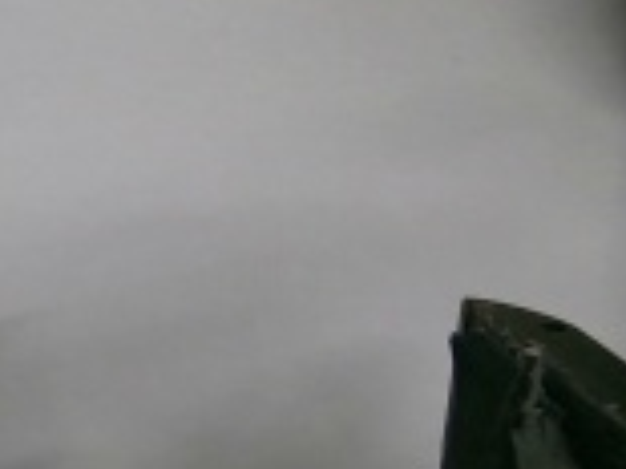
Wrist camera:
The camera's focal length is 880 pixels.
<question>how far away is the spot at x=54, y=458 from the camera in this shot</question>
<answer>11.4 cm</answer>
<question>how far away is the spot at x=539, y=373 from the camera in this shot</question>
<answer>9.0 cm</answer>
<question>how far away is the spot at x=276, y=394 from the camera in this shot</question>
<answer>13.1 cm</answer>
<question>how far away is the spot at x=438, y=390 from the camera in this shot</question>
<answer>14.0 cm</answer>
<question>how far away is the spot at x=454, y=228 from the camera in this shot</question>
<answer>16.1 cm</answer>
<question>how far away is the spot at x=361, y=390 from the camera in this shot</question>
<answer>13.6 cm</answer>
